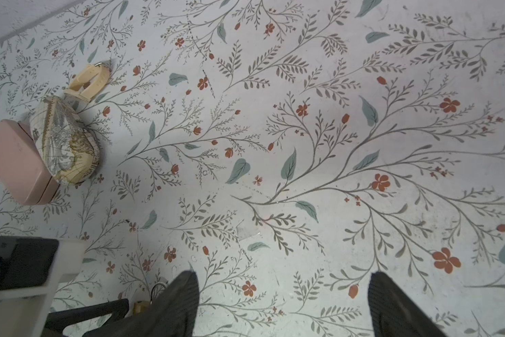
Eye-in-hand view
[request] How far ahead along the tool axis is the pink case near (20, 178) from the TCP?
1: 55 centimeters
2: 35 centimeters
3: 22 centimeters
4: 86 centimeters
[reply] 3
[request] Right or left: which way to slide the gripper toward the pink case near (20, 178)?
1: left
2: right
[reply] 1
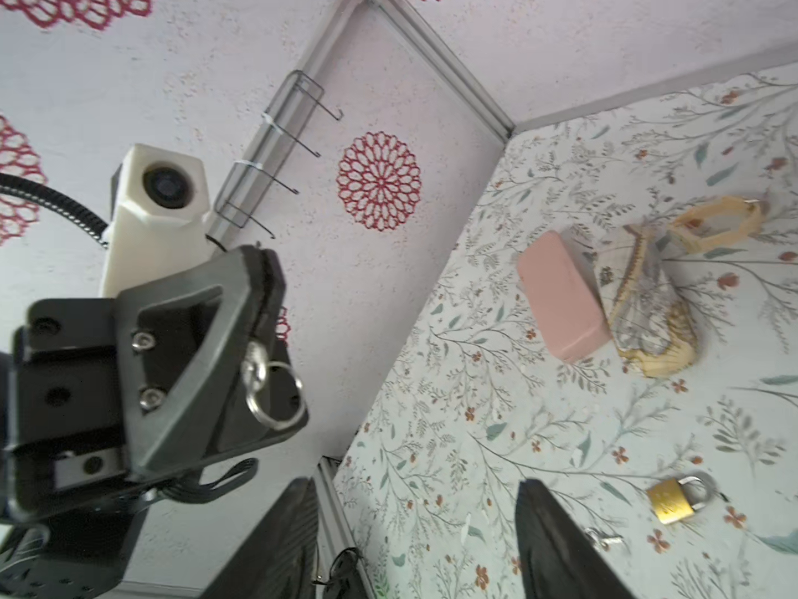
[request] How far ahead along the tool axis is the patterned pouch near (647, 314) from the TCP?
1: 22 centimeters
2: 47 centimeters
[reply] 1
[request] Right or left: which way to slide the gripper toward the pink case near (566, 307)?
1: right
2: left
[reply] 1
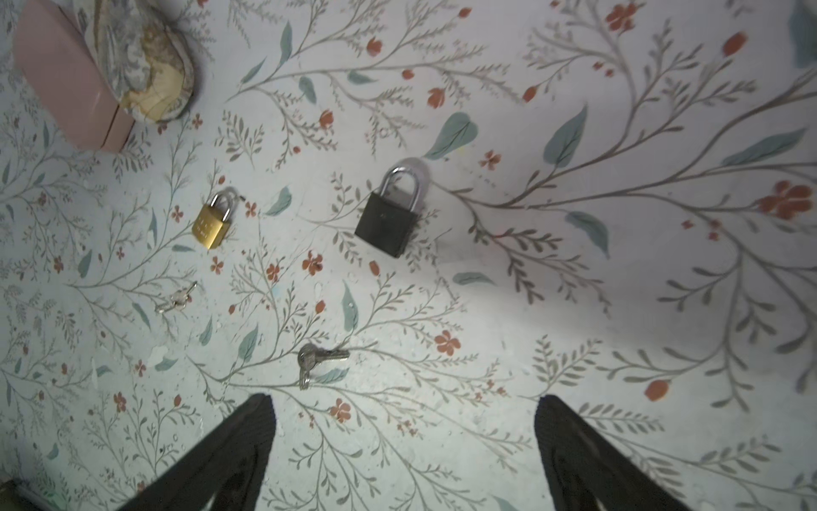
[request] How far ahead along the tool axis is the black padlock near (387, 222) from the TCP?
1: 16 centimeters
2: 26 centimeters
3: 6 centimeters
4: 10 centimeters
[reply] 4
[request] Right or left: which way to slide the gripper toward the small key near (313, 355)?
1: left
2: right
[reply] 1
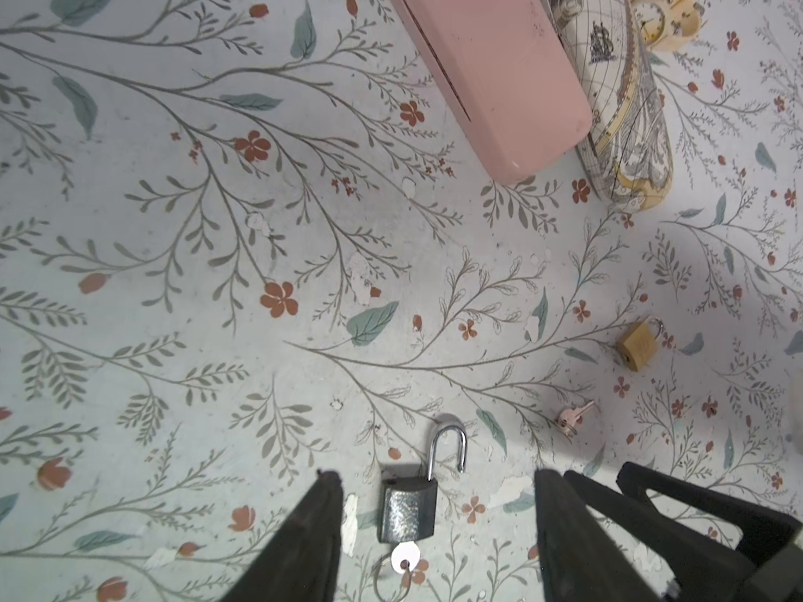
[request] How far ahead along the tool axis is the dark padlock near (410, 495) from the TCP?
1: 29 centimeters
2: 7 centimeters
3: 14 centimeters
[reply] 2
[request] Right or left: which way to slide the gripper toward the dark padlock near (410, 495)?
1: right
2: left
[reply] 2
